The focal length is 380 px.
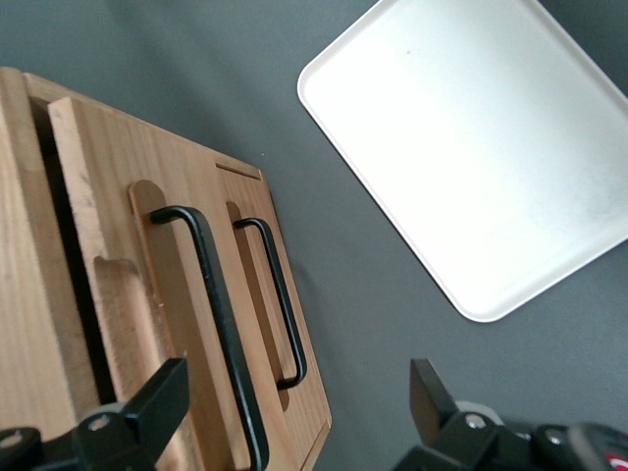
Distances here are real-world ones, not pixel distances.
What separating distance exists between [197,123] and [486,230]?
0.40 metres

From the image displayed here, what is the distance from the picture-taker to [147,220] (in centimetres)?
21.3

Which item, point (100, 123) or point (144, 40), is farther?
point (144, 40)

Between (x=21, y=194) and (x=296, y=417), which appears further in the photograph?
(x=296, y=417)

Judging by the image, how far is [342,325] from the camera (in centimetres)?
47.2

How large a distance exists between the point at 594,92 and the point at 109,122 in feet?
1.51

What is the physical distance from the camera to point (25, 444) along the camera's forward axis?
0.09 meters

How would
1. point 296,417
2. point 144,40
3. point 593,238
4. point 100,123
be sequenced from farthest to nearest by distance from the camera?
1. point 144,40
2. point 593,238
3. point 296,417
4. point 100,123

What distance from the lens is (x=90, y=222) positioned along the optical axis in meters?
0.18

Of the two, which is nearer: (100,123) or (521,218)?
(100,123)

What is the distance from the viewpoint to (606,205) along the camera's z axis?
1.300 feet

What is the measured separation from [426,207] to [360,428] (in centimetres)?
28.5

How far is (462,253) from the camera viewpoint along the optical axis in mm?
435

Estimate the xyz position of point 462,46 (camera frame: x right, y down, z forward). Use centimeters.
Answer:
(16.5, -21.7, 42.9)

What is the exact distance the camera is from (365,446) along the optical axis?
18.44 inches

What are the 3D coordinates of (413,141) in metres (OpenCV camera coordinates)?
(0.112, -0.111, 0.445)

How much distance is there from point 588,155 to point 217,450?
444 millimetres

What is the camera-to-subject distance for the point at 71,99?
0.19 meters

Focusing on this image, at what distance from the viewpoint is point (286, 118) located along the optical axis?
48.4 centimetres

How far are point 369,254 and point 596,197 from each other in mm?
250

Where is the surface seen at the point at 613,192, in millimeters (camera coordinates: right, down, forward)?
(311, -46, 395)

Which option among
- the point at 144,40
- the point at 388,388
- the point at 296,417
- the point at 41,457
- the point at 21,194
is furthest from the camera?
the point at 144,40

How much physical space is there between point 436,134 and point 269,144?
0.679 ft
